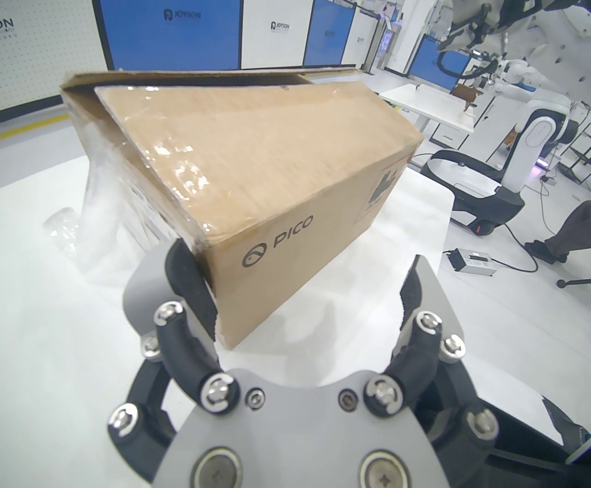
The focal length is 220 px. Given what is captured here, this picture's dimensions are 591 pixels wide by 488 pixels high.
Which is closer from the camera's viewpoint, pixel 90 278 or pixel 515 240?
pixel 90 278

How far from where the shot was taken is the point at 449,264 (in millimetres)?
1340

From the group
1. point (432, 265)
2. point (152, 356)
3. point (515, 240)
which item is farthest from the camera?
point (515, 240)

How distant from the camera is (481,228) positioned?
1547mm

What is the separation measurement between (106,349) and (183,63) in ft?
9.232

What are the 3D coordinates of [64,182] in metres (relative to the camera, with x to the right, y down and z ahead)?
(-0.364, -0.093, 0.313)

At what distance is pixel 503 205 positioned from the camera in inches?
53.62

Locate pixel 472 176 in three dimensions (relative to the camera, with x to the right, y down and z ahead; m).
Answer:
(1.142, -0.450, 1.436)

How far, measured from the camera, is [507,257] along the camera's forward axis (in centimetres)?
147.9

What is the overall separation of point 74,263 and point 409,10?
799.0 centimetres

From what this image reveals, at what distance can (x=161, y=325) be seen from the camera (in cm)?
7.2

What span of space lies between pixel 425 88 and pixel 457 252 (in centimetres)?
101.3

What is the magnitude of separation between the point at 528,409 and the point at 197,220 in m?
0.873

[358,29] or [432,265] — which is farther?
[358,29]

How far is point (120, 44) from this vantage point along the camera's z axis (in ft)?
5.235

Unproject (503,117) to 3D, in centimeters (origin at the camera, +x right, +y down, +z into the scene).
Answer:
(212.0, -132.6, 213.9)

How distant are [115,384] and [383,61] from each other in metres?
7.682

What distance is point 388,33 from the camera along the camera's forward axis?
4.989m

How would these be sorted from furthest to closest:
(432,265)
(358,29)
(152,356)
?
(358,29)
(432,265)
(152,356)

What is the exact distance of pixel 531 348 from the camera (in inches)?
40.50

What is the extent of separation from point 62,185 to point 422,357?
486 millimetres

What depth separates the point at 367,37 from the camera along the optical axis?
449.4 centimetres

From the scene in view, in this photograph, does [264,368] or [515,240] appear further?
[515,240]
